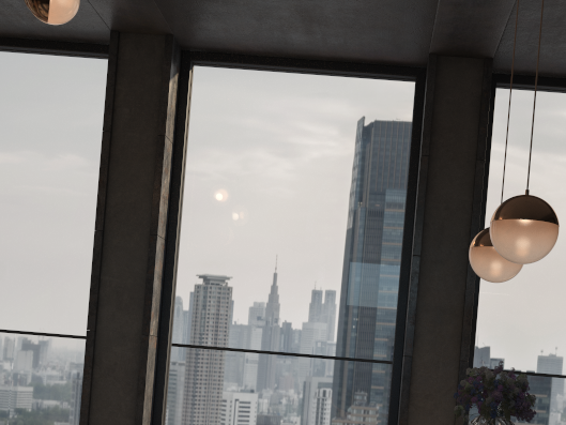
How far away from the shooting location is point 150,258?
5.76m

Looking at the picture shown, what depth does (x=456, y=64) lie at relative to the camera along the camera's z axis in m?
5.81

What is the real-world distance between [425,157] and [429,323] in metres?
0.98

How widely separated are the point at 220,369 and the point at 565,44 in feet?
9.16

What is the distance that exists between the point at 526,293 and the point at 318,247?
1.34 m

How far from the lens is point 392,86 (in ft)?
20.0

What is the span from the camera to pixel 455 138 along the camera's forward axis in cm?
574

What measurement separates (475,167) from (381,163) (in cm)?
63

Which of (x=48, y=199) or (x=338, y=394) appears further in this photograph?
(x=48, y=199)

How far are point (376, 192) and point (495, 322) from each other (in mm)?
1110

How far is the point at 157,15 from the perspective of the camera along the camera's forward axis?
18.7 feet

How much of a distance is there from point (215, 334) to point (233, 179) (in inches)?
38.7

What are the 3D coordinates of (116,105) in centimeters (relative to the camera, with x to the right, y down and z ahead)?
(-100, -62, 596)

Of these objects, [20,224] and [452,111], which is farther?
[20,224]

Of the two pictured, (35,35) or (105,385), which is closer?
(105,385)

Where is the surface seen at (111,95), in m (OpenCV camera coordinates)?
(-1.02, -0.68, 5.95)

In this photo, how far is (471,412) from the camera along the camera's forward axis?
5722 mm

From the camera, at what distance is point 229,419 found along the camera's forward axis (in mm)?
5854

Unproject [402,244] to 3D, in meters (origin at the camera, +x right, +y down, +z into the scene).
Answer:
(0.74, 0.20, 5.89)

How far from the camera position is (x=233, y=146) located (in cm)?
614

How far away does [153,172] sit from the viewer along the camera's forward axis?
5.87 meters
